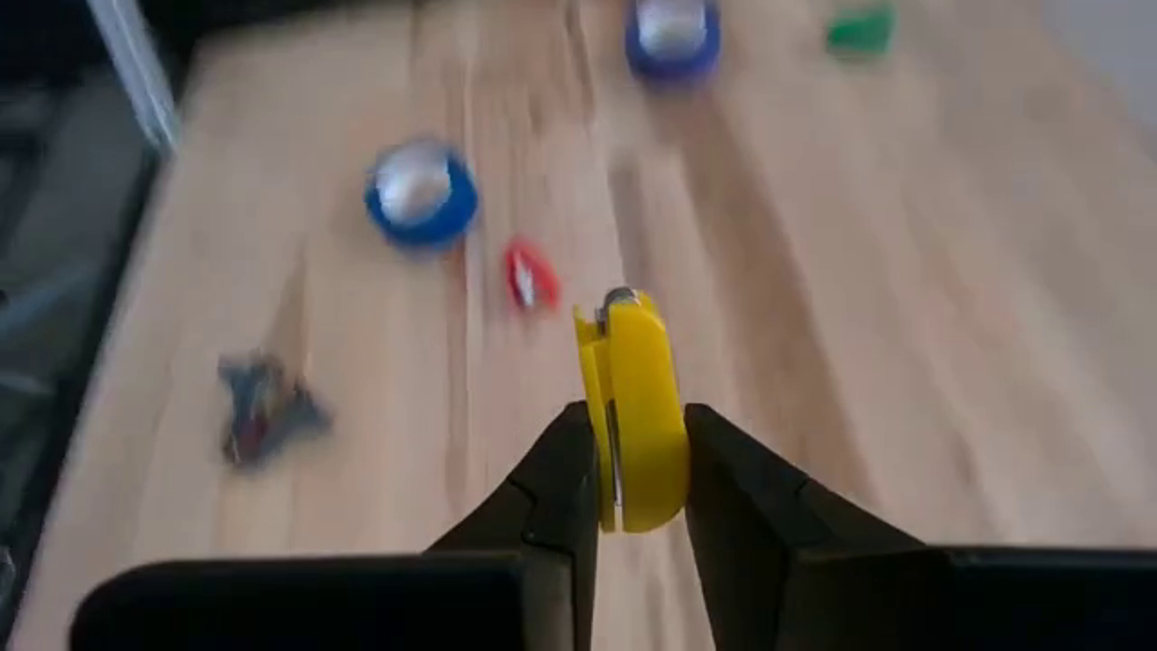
the yellow tape roll at [631, 407] how wide
I need it in cm. Answer: 1.5
What would a ruler say the yellow tape roll at [631, 407] is, lengthwise? I need it in cm. Answer: 4.0
